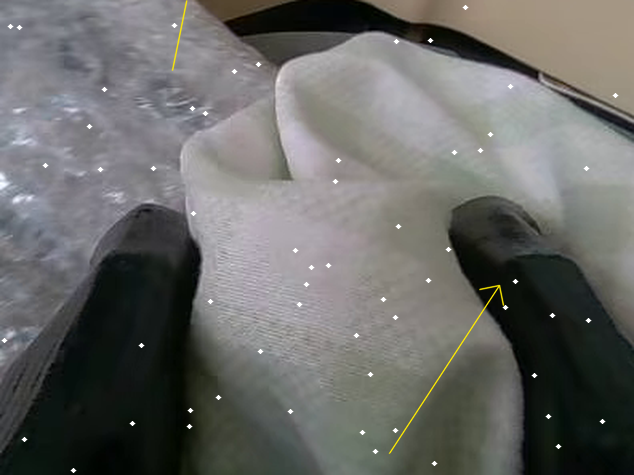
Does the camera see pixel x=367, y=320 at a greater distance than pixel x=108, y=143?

no

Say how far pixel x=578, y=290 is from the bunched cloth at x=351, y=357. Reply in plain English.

Measured in 3D, the distance from pixel x=578, y=290 to the bunched cloth at x=351, y=357 is 26 mm.

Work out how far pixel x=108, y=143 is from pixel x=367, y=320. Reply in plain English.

The real-world distance between pixel x=108, y=143 and pixel x=367, y=320 is approximately 66 mm.

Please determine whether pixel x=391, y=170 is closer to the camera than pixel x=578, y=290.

no

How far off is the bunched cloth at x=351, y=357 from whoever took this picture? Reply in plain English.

Looking through the camera, the bunched cloth at x=351, y=357 is about 61 mm away.

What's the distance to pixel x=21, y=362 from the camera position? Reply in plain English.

Seen from the camera, pixel x=21, y=362 lies at a depth of 65 mm.

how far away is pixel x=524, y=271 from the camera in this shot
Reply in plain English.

Pixel x=524, y=271 lies at roughly 72 mm from the camera.

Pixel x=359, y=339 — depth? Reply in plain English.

The range from the camera to pixel x=359, y=339 is 61 mm.

